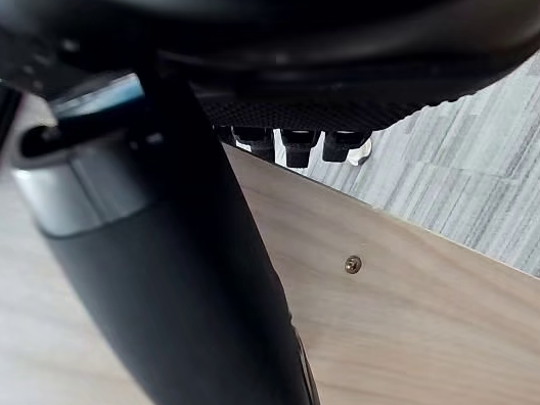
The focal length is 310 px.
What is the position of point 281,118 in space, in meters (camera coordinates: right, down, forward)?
(0.003, -0.019, 0.070)

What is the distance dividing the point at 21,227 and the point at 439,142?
1.03 m

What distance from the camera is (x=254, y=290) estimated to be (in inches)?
2.15

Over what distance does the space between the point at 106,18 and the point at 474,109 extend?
103.0 centimetres

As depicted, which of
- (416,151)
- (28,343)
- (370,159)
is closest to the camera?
(28,343)

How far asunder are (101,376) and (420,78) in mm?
125

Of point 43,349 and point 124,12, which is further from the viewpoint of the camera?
point 43,349

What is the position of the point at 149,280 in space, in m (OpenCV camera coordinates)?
(-0.018, 0.011, 0.046)

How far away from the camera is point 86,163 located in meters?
0.04

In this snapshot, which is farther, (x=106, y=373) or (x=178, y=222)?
(x=106, y=373)

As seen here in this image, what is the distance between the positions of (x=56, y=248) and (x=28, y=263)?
63 millimetres

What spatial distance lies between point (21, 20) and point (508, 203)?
900mm

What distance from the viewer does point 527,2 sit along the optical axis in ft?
0.14

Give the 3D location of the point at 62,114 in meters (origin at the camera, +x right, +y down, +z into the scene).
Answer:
(-0.030, -0.013, 0.046)

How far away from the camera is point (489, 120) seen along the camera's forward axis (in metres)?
0.80

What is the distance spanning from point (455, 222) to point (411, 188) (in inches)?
7.64

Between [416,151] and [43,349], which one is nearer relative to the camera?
[43,349]

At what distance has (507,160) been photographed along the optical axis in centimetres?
73.8

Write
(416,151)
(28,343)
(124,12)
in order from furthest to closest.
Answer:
(416,151), (28,343), (124,12)

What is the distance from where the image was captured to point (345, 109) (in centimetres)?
6.5

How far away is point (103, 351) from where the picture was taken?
0.10 m

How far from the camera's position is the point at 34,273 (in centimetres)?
9.4

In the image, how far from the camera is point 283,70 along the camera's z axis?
1.97 inches
